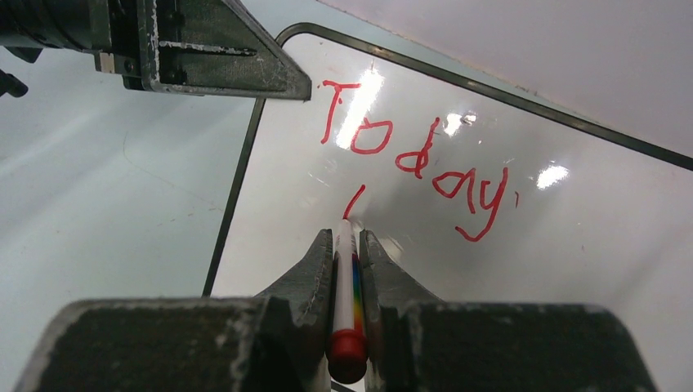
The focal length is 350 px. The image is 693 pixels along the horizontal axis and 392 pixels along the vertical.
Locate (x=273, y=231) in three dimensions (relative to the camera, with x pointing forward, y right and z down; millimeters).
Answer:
(220, -48, 21)

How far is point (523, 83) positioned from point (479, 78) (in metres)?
0.06

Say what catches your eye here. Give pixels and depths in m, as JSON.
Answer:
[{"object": "short red stroke", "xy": [352, 202], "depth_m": 0.206}, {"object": "white marker", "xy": [346, 286], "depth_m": 0.098}]

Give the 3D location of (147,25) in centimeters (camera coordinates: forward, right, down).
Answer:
(17.1, -9.9, -8.5)

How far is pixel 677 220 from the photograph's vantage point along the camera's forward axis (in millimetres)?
174

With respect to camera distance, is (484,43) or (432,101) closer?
(432,101)

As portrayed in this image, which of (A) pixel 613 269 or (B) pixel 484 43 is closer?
(A) pixel 613 269

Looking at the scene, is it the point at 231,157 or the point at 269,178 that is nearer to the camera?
the point at 269,178

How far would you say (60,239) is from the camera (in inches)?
11.38

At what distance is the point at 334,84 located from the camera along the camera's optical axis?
0.20 m

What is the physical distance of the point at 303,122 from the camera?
20.4 cm

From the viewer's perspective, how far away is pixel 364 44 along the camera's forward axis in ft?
0.62

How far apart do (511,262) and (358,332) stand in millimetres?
147

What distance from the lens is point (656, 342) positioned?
186 mm

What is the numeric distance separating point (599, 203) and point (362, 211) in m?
0.12

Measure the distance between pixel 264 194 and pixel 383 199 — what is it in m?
0.07

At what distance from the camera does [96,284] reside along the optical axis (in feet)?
0.89

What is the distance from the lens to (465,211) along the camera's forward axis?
0.19 meters
